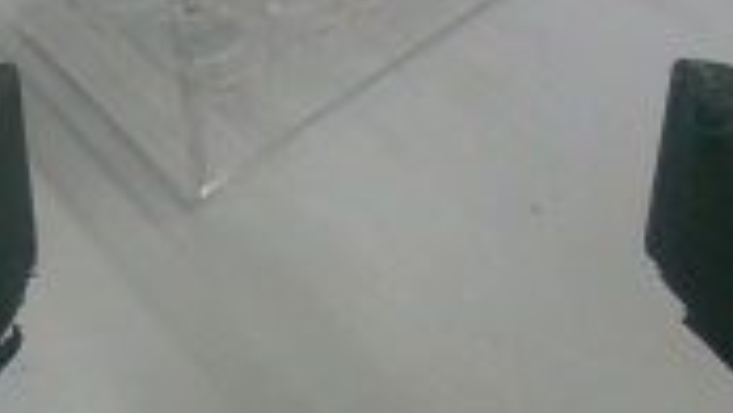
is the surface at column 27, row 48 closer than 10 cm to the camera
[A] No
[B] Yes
[A]
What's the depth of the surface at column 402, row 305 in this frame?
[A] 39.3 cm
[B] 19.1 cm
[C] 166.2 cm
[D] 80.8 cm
[B]
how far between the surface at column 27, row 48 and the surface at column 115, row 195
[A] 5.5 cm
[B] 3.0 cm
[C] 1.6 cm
[A]
